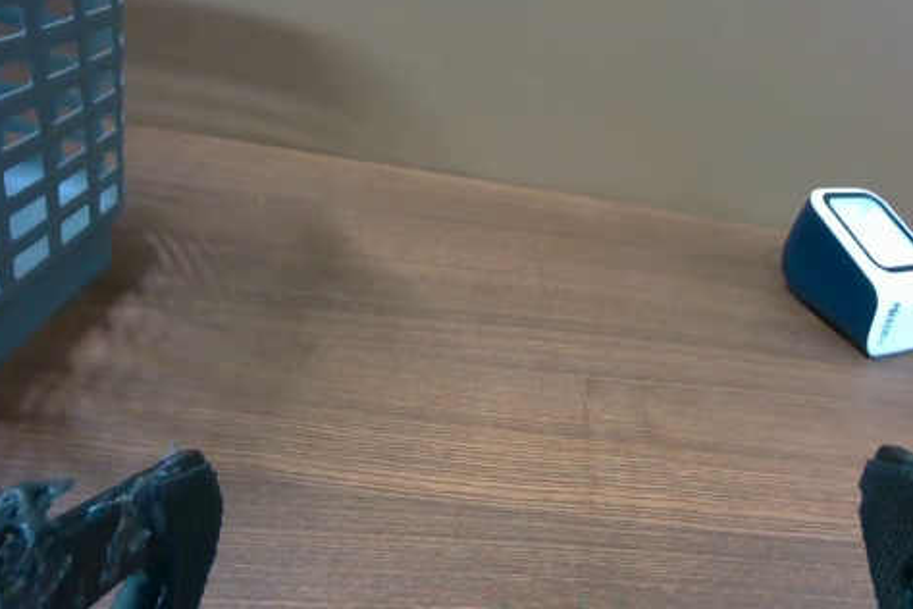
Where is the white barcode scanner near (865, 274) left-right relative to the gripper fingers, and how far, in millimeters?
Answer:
Right: 233 mm.
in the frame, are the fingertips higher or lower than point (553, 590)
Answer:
Higher.
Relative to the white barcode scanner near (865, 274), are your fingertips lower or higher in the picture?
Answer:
Lower.
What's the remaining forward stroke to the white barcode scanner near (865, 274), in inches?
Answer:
~13.1 in.
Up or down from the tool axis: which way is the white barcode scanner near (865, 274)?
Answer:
Down.
